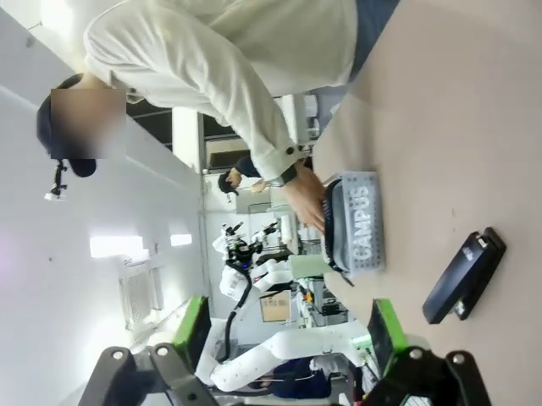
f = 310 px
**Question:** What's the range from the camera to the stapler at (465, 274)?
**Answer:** 249 mm

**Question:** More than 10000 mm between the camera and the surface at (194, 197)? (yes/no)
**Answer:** No

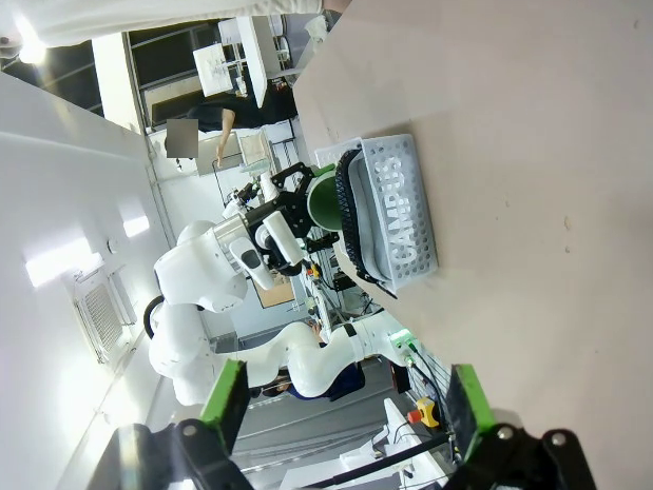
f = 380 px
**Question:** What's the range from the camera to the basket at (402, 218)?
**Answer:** 489 mm

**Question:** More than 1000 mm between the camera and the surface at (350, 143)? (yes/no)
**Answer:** No

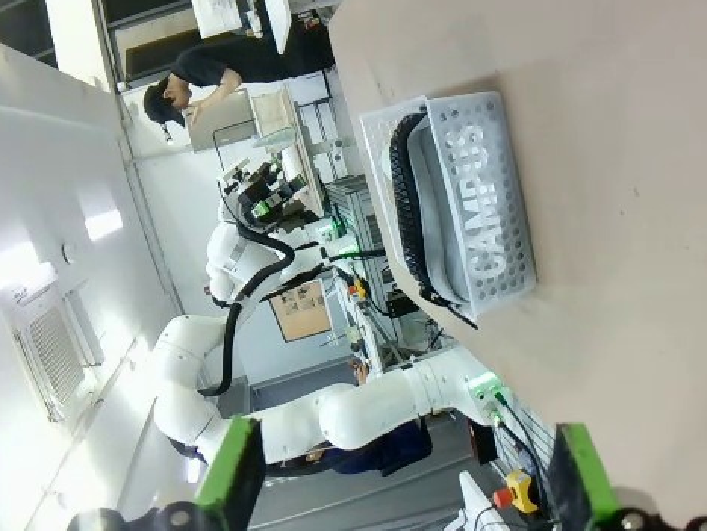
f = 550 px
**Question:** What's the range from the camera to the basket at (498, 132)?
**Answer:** 470 mm

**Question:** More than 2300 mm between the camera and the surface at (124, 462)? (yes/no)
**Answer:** Yes

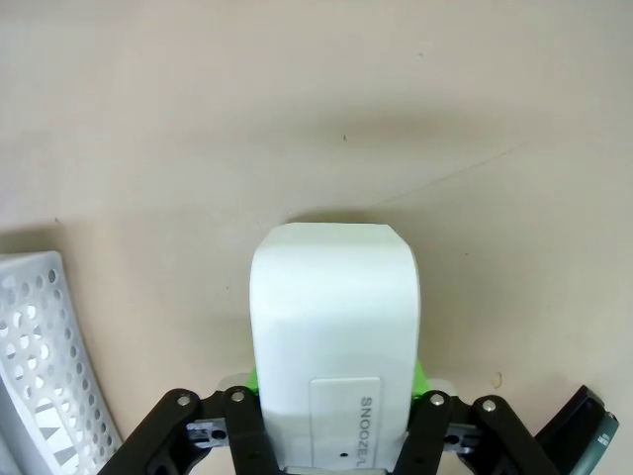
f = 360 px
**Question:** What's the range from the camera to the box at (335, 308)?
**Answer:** 93 mm

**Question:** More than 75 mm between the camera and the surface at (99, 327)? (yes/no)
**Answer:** Yes

